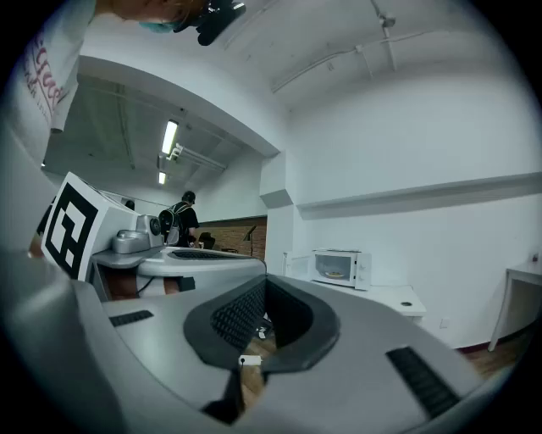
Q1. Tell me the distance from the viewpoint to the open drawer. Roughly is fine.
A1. This photo doesn't show any open drawer.

Q2. Point to the microwave, then give the depth in meters.
A2. (340, 268), 1.0 m

Q3. What depth does the camera see pixel (291, 151) at? Roughly is fine.
A3. Roughly 1.6 m from the viewpoint.

